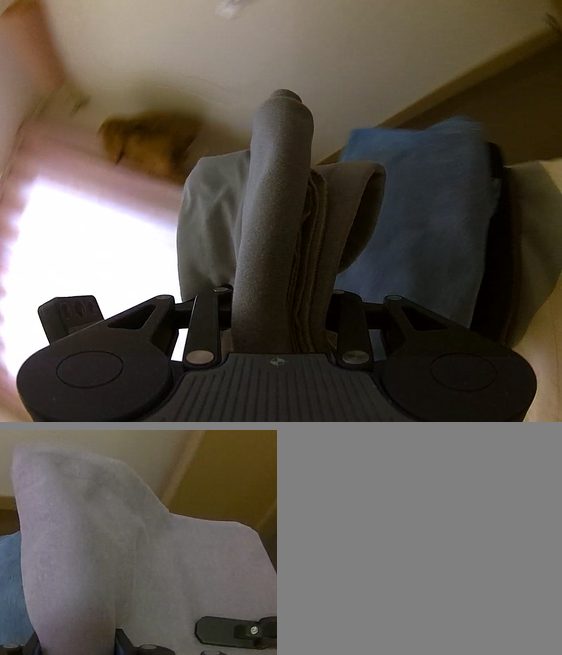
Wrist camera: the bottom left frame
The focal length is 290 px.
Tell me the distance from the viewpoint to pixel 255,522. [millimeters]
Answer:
1356 mm
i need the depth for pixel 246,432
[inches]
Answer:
33.5 in
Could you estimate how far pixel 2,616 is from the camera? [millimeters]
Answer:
232 mm
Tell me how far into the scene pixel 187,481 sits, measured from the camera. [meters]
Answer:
0.952 m
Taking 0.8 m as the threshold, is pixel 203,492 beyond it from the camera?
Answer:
Yes
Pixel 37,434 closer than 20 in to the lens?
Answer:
No
